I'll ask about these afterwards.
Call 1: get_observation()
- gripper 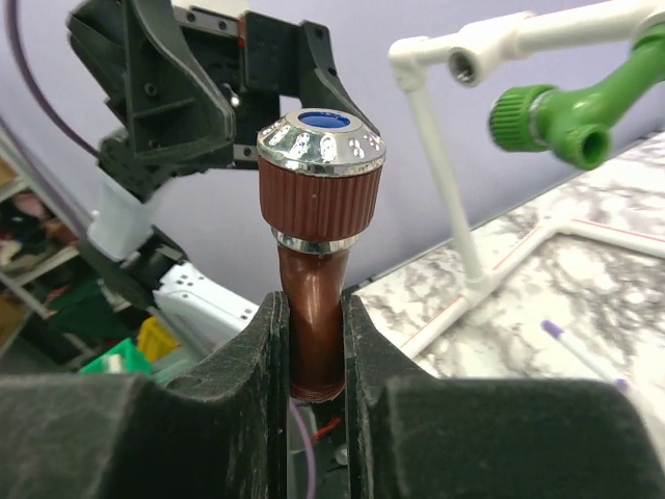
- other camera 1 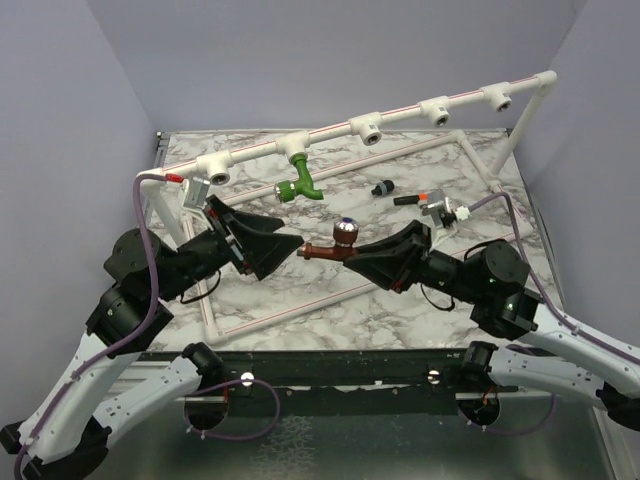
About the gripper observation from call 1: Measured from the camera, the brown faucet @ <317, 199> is 10.9cm away.
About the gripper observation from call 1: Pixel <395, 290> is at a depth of 74.6cm.
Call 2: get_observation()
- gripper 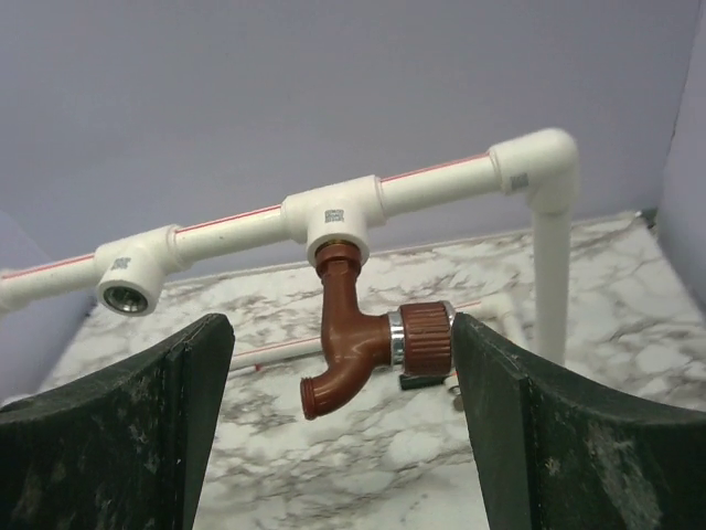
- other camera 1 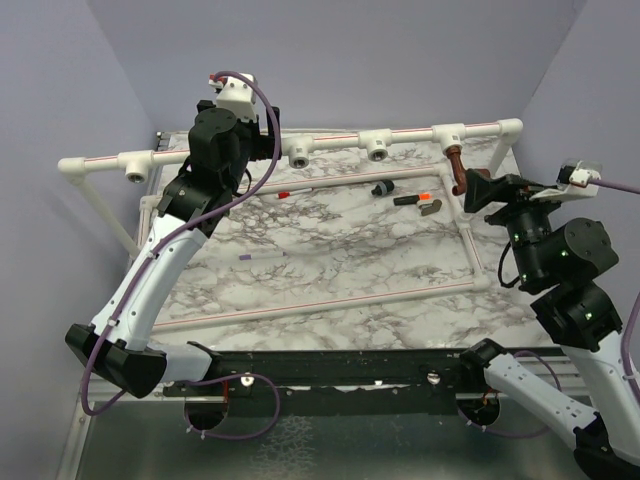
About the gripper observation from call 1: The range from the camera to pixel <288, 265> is 12.8cm.
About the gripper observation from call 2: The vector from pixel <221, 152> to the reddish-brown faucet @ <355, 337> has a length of 60.0cm.
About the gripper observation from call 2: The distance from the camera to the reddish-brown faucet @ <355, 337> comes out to 20.8cm.
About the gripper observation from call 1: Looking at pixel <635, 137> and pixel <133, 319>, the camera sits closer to pixel <635, 137>.
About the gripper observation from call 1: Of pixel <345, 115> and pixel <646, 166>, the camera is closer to pixel <345, 115>.
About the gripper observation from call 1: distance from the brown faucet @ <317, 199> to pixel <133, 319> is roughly 252.2cm
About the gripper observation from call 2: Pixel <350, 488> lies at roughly 52.8cm from the camera.
